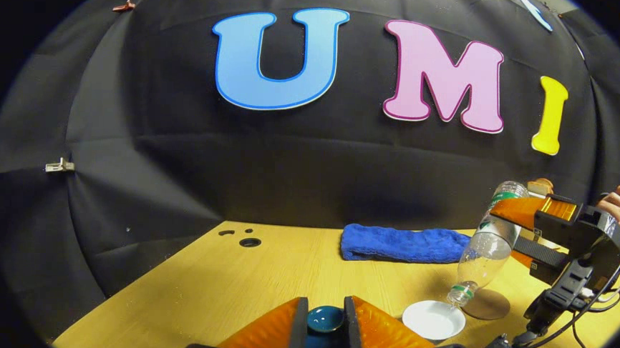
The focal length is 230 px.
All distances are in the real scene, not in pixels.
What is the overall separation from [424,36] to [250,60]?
1.355 feet

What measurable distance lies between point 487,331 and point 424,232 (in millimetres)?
414

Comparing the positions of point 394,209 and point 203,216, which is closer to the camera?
point 394,209

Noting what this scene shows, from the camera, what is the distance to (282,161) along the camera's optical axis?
0.55 m

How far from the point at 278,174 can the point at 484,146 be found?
54.8 centimetres

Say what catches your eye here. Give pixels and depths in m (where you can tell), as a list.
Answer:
- teacup [434,319]
- blue lid [325,319]: 0.107 m
- wooden worktop [206,290]: 0.310 m

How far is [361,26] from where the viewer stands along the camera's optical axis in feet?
1.40

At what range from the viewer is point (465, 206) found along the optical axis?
21.42 inches

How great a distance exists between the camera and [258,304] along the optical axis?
29.0cm

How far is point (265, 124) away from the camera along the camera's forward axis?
1.688 feet

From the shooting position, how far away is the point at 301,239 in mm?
566

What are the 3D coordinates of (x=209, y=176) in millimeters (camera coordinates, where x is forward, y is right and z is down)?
(582, -270, 4)

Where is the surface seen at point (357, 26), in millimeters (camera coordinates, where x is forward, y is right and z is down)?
(427, 100, -398)

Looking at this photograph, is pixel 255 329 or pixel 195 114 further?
pixel 195 114

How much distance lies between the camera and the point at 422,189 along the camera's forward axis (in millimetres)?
544

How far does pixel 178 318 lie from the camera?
224 mm

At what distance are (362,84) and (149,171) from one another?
617 mm

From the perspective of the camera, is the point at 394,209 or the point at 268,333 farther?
the point at 394,209
